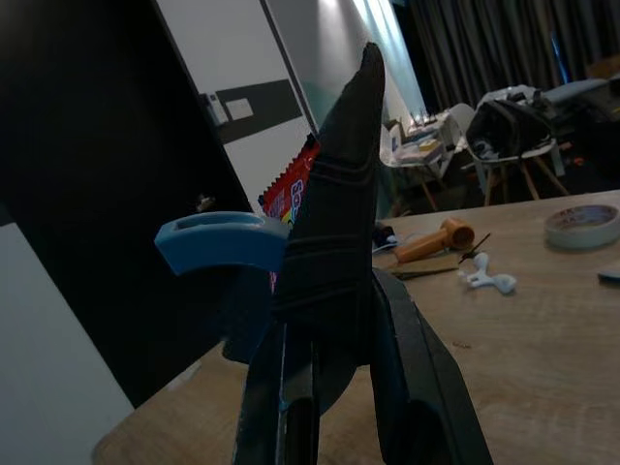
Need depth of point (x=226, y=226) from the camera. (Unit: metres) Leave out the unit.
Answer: 0.093
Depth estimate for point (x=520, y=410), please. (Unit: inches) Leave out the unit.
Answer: 13.4
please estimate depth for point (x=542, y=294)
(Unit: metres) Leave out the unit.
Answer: 0.480
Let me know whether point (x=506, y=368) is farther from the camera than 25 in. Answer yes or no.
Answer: No.
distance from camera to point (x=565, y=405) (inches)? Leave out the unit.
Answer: 12.9
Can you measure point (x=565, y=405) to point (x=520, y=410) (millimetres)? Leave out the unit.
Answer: 34
